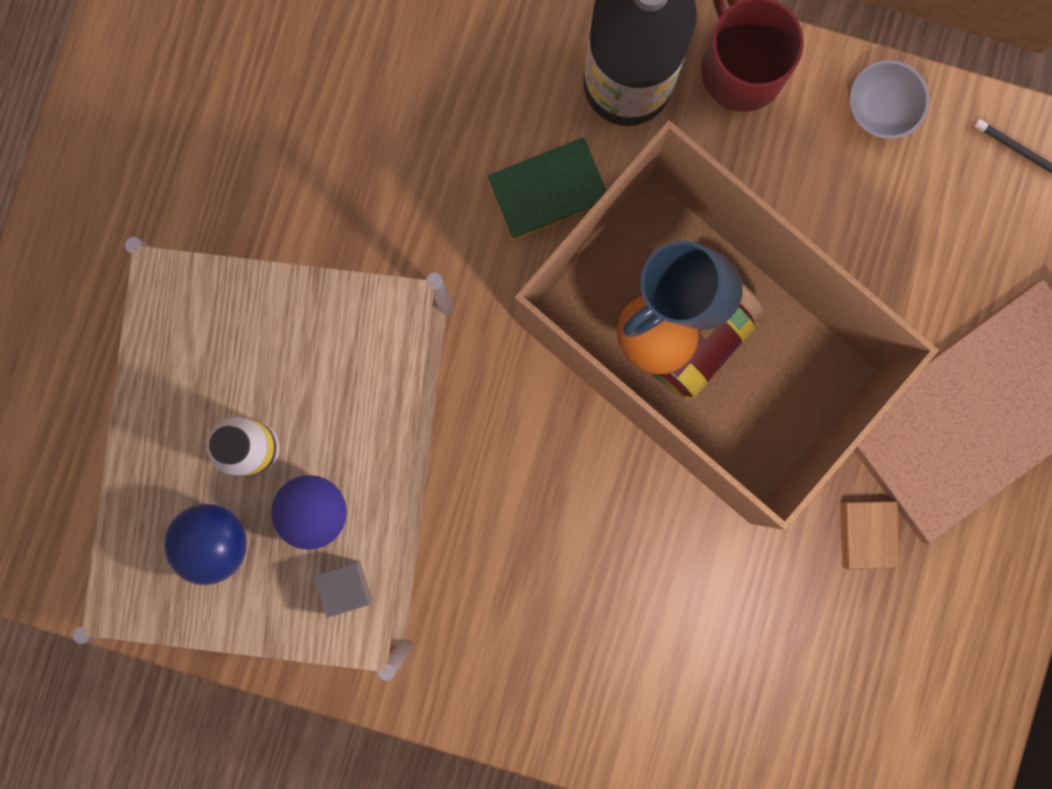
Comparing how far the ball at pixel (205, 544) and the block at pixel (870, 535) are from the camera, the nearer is the ball.
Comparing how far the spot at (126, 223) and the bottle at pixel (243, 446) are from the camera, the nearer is the bottle at pixel (243, 446).
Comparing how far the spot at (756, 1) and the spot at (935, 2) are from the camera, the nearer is the spot at (756, 1).
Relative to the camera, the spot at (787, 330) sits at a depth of 5.3 ft.
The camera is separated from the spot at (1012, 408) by 5.2 ft.
